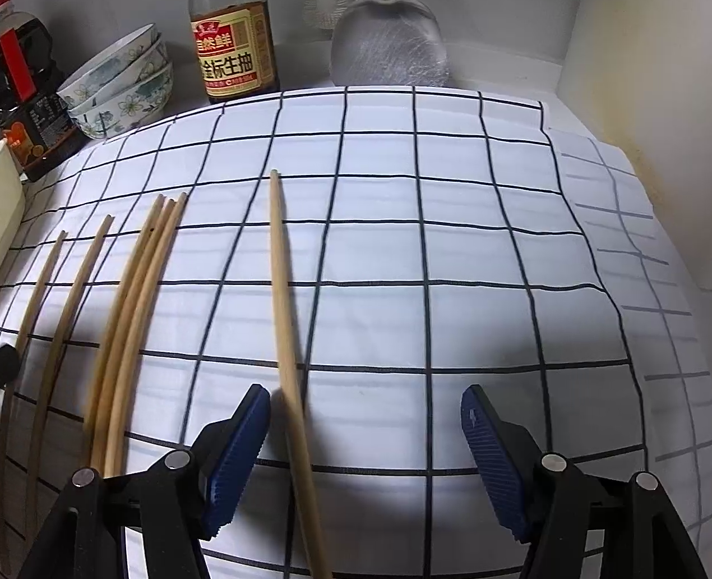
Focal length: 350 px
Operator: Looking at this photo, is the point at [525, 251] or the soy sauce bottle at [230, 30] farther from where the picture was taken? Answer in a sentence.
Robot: The soy sauce bottle at [230, 30], it's more distant.
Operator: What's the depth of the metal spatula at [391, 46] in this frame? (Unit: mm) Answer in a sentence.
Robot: The depth is 214 millimetres.
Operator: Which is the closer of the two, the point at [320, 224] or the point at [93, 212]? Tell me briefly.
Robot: the point at [320, 224]
